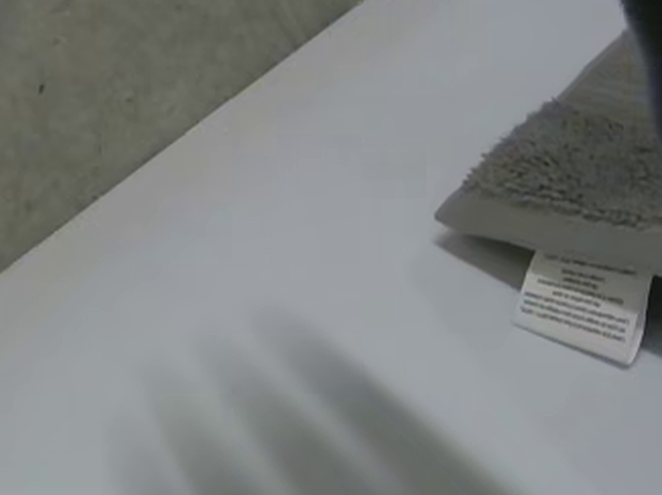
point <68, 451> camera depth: 34.6 centimetres
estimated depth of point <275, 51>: 68.8 centimetres
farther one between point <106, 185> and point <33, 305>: Point <106, 185>
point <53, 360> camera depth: 43.4 centimetres
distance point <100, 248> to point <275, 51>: 24.8 centimetres
